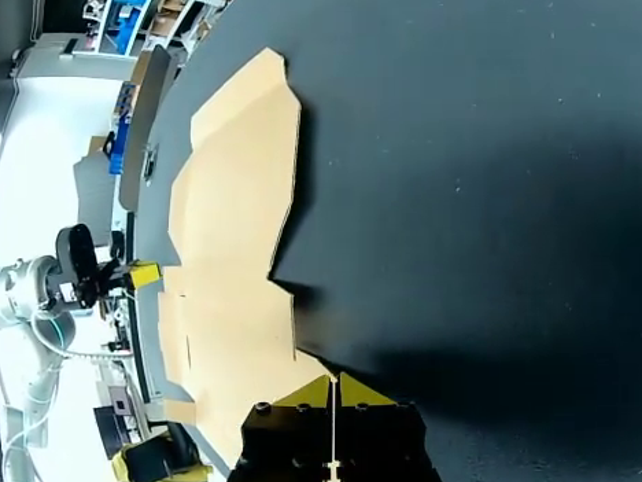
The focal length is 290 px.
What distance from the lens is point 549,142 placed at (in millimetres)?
73

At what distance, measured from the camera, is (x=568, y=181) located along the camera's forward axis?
68mm

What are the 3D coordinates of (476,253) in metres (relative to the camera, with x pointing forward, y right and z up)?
(0.092, 0.055, -0.003)

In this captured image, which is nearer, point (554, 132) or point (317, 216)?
point (554, 132)

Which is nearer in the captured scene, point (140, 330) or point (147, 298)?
point (147, 298)

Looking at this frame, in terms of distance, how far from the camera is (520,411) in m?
0.07

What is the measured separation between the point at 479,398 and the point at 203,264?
0.26 m

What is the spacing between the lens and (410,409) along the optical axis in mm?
73

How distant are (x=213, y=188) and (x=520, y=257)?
252 millimetres

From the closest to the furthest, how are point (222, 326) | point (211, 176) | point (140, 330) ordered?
point (222, 326)
point (211, 176)
point (140, 330)

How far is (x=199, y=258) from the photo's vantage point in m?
0.28

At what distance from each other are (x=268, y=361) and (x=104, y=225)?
3074mm

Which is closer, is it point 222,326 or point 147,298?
point 222,326

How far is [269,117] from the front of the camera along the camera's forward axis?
7.63 inches

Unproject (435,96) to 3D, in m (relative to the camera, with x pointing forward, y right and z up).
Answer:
(0.106, 0.047, 0.063)

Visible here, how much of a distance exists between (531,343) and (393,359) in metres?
0.06

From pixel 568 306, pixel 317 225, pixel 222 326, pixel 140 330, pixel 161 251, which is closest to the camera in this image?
pixel 568 306

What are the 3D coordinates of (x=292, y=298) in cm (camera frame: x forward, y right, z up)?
(15.7, -1.6, -3.1)

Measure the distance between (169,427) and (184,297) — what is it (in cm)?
258.0

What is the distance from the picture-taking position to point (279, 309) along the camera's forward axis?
6.74 inches

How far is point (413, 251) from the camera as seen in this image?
111 mm

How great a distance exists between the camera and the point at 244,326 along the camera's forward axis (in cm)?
20.6

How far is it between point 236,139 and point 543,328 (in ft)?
0.81
